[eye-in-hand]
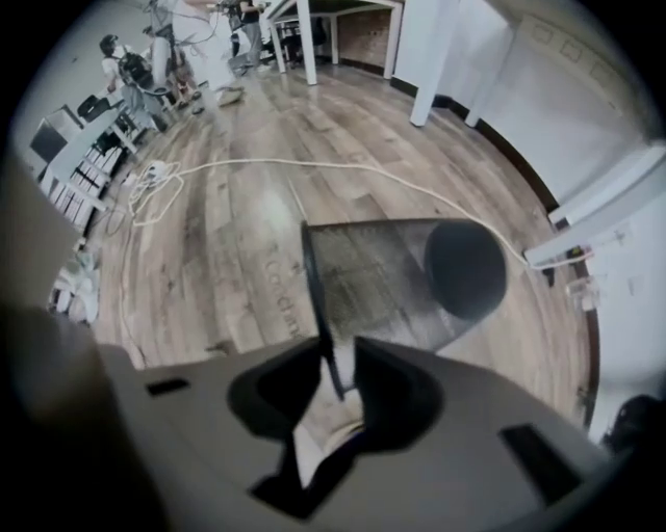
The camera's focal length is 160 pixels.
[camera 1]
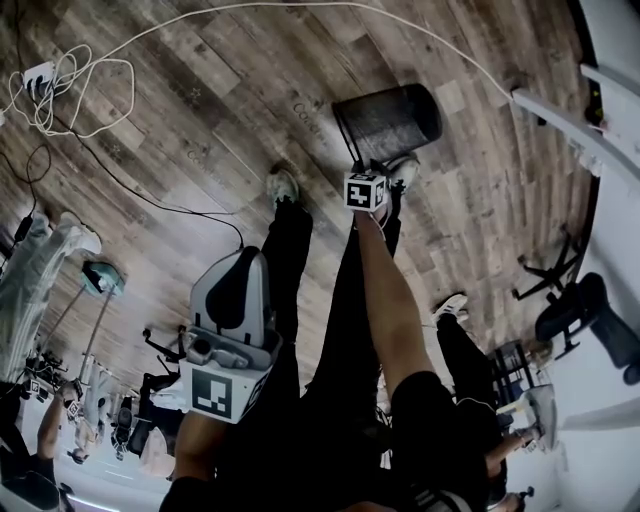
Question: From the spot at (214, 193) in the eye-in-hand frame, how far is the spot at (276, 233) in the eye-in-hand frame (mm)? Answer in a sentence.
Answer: The distance from the spot at (214, 193) in the eye-in-hand frame to the spot at (276, 233) in the eye-in-hand frame is 326 millimeters.

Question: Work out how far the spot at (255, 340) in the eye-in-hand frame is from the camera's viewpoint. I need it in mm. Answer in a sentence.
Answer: The spot at (255, 340) in the eye-in-hand frame appears at a camera distance of 300 millimeters.

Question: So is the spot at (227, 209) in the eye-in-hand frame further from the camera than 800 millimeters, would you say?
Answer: No.

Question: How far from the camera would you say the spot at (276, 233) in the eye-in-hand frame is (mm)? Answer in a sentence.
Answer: The depth of the spot at (276, 233) in the eye-in-hand frame is 379 millimeters.

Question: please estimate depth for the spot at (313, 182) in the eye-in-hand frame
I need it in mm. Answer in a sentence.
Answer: From the lens, the spot at (313, 182) in the eye-in-hand frame is about 431 millimeters away.

